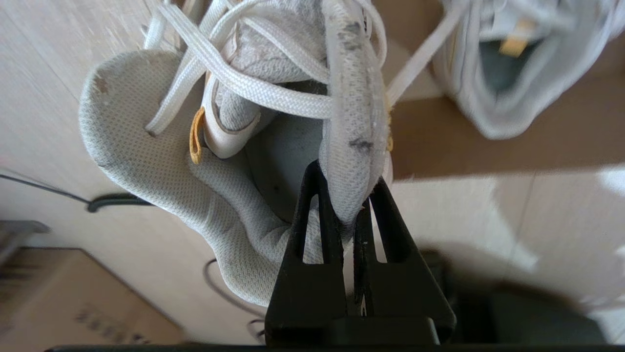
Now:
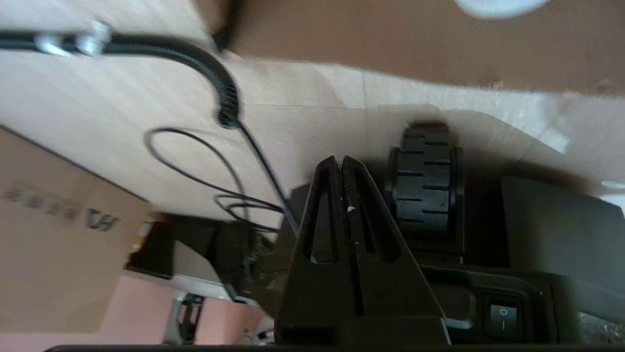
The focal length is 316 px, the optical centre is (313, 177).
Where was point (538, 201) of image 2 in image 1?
[518, 310]
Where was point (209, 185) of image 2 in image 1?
[248, 310]
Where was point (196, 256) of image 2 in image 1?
out of view
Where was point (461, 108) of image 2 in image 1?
[446, 240]
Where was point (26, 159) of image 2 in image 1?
[100, 284]
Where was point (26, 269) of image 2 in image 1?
out of view
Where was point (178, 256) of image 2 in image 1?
out of view
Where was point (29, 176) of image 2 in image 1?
[97, 300]
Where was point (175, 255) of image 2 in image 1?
out of view
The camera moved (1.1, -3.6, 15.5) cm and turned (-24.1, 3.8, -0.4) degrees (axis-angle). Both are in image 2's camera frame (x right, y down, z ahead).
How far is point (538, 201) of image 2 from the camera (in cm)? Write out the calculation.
In image 1: (518, 310)
Lens distortion: small
Corrected for the turn = (518, 310) rotated by (24.1, -3.8, 0.4) degrees = (475, 169)
Disparity in x = 475 - 538 = -63 px
Pixels from centre = 475 - 313 = 162 px
Depth = (focal length × move right - pixels from centre × move ahead) / disparity = (316 × 1.1 - 162 × 15.5) / (-63) = (347.6 - 2511) / (-63) = -2163.4 / (-63) = 34.3 cm
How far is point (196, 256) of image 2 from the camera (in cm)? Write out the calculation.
In image 1: out of view, so can't triangulate
Depth ≈ 104.0 cm
